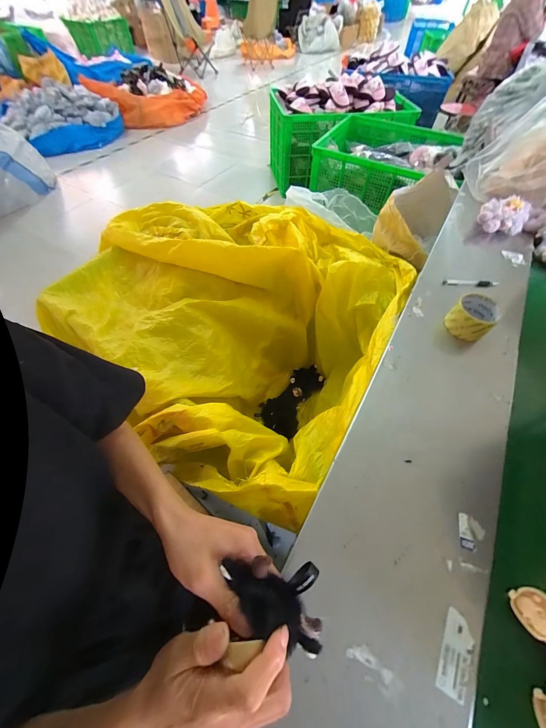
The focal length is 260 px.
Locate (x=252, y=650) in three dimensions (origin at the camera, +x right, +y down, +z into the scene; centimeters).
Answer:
(-1.6, 22.6, 20.9)

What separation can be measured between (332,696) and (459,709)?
0.14 meters

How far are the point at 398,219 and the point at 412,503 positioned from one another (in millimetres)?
947

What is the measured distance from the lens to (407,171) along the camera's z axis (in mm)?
1416

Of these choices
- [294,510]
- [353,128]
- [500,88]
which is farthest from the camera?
[353,128]

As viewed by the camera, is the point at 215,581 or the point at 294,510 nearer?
the point at 215,581

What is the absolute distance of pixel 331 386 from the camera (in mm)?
958

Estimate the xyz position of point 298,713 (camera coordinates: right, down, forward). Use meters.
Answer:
(0.028, 0.378, 0.286)

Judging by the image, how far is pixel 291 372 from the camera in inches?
40.12

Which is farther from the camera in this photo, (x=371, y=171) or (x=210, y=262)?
(x=371, y=171)

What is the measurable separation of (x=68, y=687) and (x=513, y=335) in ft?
3.05

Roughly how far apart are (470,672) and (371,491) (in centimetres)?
20.4

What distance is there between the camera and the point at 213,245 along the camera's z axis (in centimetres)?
81.9

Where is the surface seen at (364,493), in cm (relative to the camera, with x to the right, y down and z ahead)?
(14.1, 19.9, 40.7)

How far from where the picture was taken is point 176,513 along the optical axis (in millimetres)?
283

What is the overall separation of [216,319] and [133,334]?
0.23 metres

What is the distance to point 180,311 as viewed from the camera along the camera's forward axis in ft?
2.54

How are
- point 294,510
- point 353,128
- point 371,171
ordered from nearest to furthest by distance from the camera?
point 294,510 < point 371,171 < point 353,128

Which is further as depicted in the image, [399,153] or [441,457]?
[399,153]

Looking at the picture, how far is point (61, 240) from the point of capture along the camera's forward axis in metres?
1.77

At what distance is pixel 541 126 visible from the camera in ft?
2.49

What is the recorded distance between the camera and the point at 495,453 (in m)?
0.44

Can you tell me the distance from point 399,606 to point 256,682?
9.22 inches
